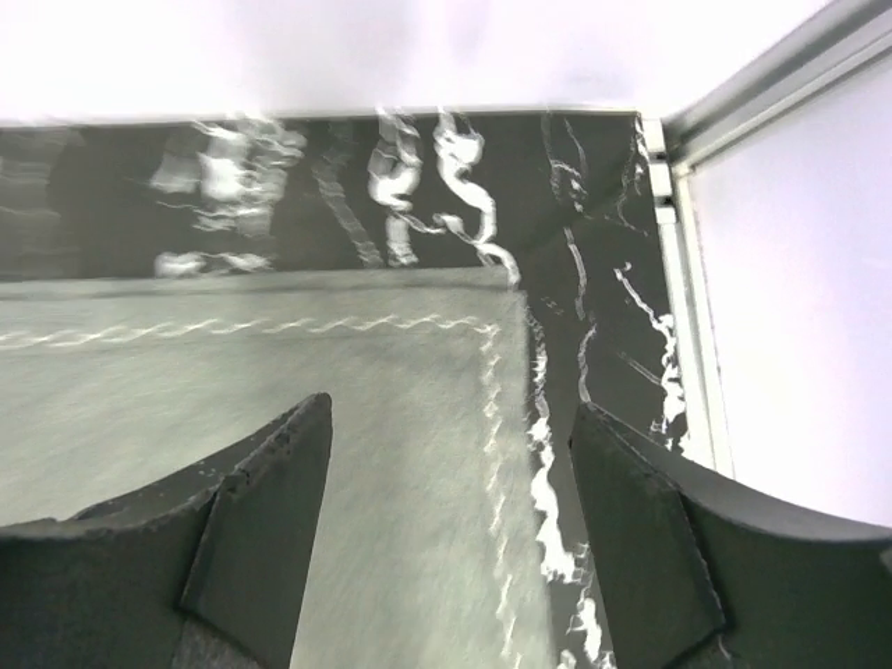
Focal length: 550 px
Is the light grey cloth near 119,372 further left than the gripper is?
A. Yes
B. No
A
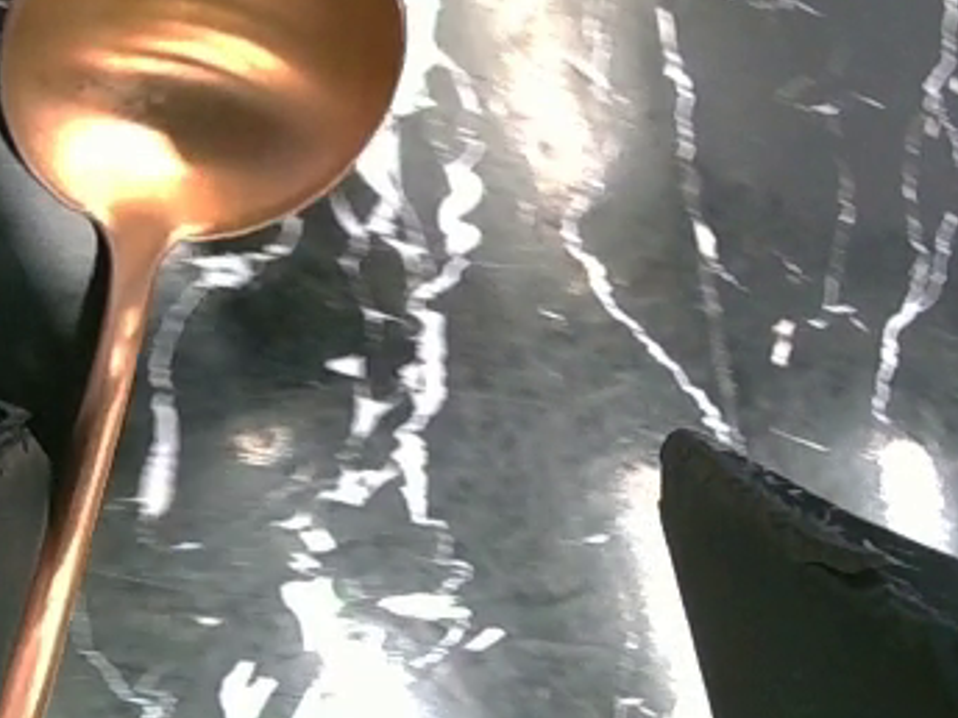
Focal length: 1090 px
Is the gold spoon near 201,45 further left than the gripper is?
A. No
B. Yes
B
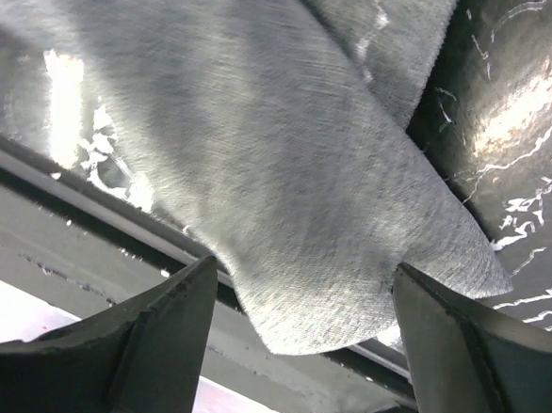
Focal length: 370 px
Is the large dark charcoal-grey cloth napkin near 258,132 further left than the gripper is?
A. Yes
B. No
A
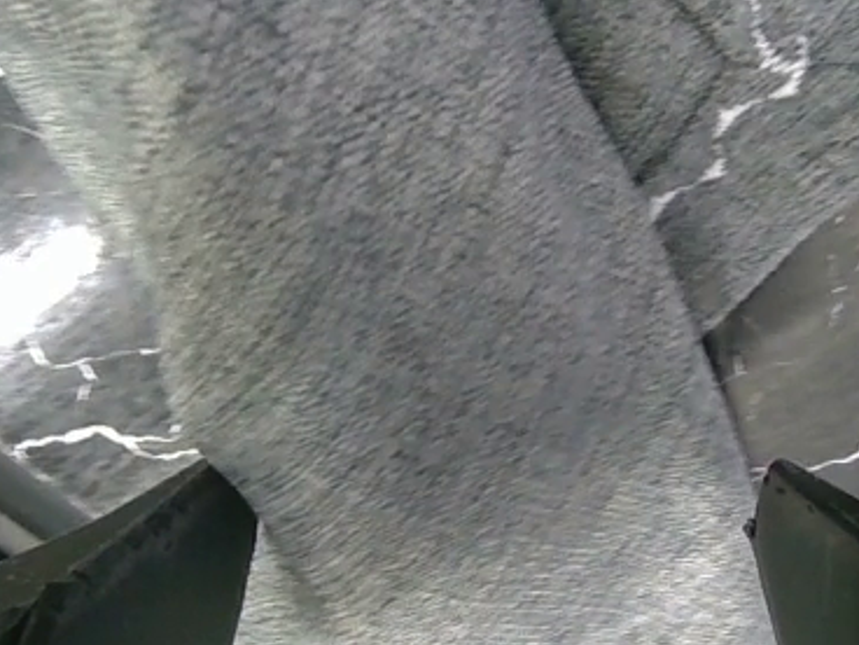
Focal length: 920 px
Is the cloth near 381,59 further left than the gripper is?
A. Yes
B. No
A
